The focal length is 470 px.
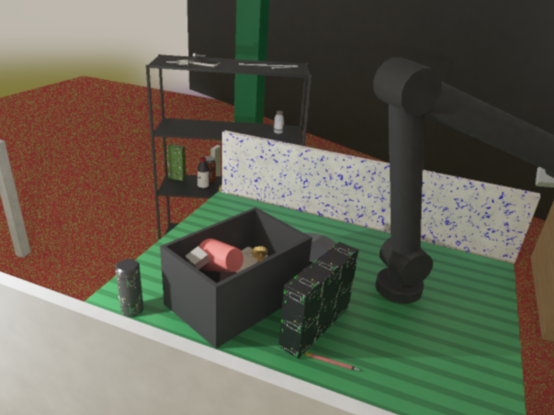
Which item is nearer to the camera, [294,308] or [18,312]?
[18,312]

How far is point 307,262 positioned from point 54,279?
203.2cm

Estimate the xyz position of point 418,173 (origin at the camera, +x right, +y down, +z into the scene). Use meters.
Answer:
(0.312, -0.073, 1.037)

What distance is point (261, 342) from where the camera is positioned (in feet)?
3.425

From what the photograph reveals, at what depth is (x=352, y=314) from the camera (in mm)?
1151

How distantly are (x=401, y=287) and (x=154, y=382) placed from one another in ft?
2.446

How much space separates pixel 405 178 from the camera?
1.037m

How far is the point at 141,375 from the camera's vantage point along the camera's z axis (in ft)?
2.120

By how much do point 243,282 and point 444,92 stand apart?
0.565 m

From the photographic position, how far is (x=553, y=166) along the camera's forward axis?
1.029 m

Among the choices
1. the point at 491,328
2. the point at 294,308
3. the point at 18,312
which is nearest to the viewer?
the point at 18,312

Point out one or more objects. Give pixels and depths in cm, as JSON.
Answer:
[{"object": "can", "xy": [130, 287], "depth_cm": 104.7}, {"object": "cup", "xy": [221, 256], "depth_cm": 107.2}, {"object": "box", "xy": [317, 298], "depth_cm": 98.0}, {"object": "block", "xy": [197, 258], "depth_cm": 107.3}]

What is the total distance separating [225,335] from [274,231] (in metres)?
0.309

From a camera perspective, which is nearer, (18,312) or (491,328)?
(18,312)

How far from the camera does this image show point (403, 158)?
3.316 ft

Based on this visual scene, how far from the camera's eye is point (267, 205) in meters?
1.632

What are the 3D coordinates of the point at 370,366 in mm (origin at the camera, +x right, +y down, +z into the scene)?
(203, 345, 1003)

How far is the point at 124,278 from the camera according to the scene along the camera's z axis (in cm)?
103.3
